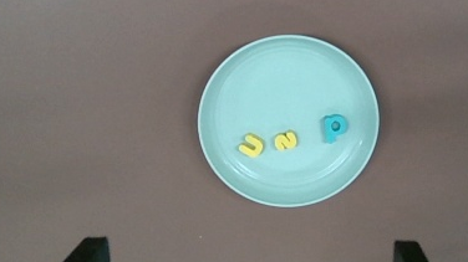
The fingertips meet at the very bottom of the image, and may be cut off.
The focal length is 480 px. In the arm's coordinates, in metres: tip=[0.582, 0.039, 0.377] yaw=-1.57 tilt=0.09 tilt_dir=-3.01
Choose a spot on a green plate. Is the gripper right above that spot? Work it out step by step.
Green plate: pixel (249, 76)
Where the gripper would land: (270, 61)
Error right in the image ≈ -0.024 m
Error up in the image ≈ -0.016 m
Image right, in the arm's axes = (cos(yaw), sin(yaw)) = (cos(-1.57), sin(-1.57)) = (0.001, -1.000)
Image up, in the arm's axes = (-sin(yaw), cos(yaw)) = (1.000, 0.001)
Move = error right · image right + error up · image up = -0.024 · (0.001, -1.000) + (-0.016) · (1.000, 0.001) = (-0.016, 0.024) m
Target = tip + move = (0.582, 0.039) + (-0.016, 0.024) = (0.566, 0.063) m
Distance to move = √((-0.016)² + 0.024²) = 0.029 m
Lined up (within 0.02 m)? 0.029 ≥ 0.02, so no
